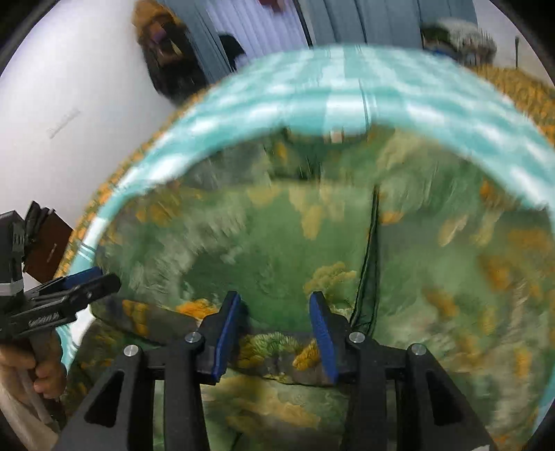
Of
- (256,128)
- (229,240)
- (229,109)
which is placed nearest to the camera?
(229,240)

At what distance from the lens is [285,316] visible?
13.0 cm

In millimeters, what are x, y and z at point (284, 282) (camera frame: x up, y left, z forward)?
(-29, -6, 143)

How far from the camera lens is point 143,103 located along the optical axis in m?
1.662

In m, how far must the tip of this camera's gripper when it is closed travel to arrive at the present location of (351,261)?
0.055

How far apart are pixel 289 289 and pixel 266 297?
0.017 m

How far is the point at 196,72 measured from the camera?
6.094 feet

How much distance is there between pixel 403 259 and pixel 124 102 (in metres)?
2.564

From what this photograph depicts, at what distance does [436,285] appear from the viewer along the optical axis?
0.106 metres

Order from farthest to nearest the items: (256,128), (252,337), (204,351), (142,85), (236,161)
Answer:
(142,85) → (256,128) → (236,161) → (252,337) → (204,351)

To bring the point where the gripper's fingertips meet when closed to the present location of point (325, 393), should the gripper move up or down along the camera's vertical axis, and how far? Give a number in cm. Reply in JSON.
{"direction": "down", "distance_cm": 5.0}

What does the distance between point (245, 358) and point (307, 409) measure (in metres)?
0.051

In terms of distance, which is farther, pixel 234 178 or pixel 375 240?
pixel 234 178

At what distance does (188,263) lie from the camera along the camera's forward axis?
0.179 meters

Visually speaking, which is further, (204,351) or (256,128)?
(256,128)

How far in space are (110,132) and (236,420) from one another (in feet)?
7.785

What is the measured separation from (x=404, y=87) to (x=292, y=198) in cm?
49.1

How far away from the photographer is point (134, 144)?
5.627 ft

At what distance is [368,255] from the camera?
13.3 cm

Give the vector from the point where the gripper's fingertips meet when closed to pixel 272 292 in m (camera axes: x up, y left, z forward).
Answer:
(0.001, 0.003, 0.012)

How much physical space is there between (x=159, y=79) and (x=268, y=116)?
243.9 cm

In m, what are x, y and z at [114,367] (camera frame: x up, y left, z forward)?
(-0.048, 0.060, 0.051)

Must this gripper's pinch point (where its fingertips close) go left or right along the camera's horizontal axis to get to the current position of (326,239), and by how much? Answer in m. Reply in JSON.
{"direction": "right", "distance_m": 0.035}

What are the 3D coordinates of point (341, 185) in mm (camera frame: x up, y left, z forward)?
(48, -58, 178)

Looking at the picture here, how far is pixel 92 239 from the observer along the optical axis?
0.317 metres

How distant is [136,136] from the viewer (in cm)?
172.1
